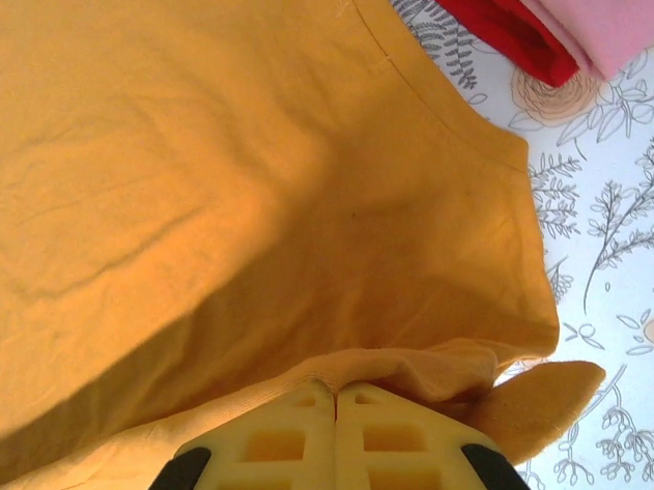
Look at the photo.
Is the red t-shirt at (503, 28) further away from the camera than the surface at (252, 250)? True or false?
false
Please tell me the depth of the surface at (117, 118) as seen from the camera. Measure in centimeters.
26.8
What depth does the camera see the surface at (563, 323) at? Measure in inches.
7.9
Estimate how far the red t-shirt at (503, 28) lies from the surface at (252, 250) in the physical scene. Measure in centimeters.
17.7
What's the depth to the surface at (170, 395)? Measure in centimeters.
26.5
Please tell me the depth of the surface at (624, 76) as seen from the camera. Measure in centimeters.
18.6
